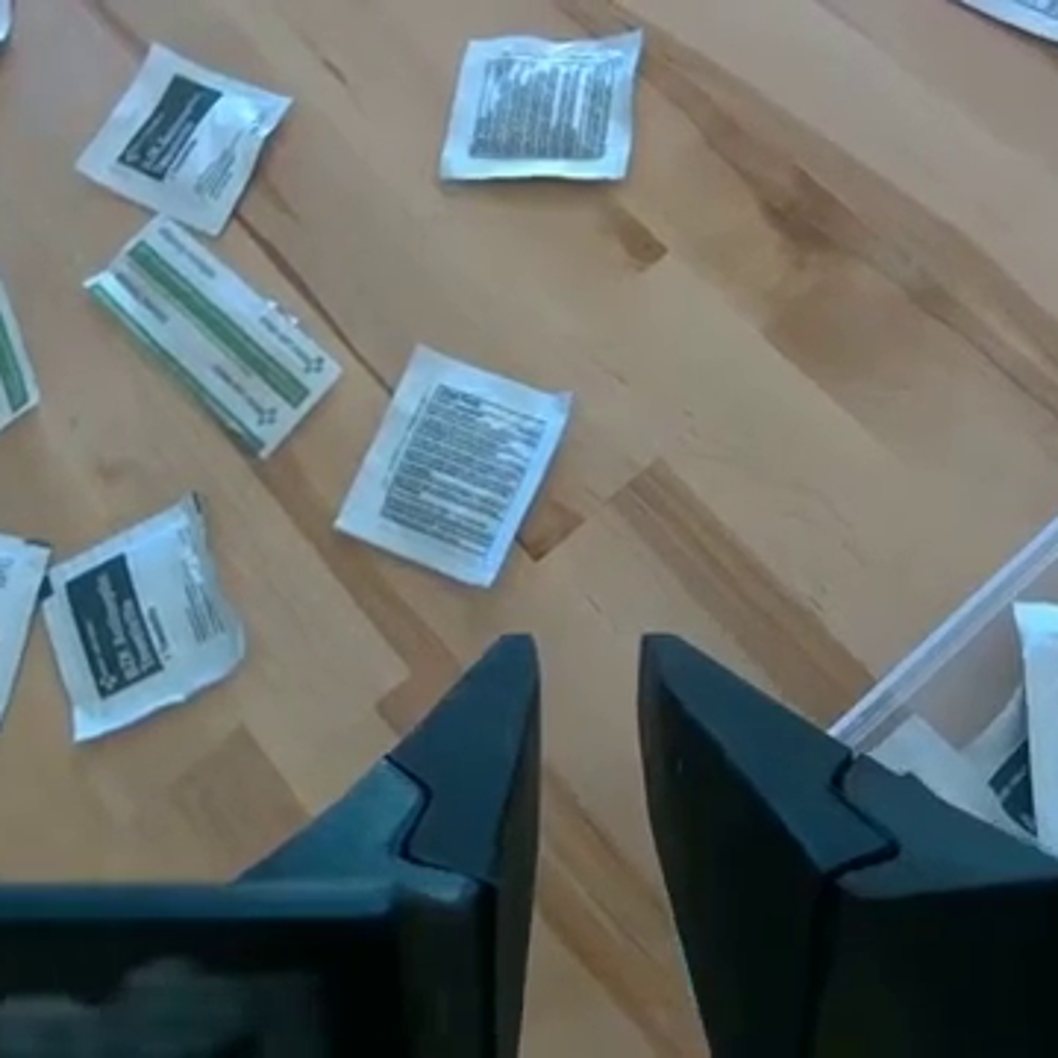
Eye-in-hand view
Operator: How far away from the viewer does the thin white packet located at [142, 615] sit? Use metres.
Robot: 0.267
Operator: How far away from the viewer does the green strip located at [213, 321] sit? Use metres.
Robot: 0.289
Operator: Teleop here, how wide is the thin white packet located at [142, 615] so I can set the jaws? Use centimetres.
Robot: 5.0
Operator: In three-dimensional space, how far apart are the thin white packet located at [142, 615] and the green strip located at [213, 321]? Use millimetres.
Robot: 90
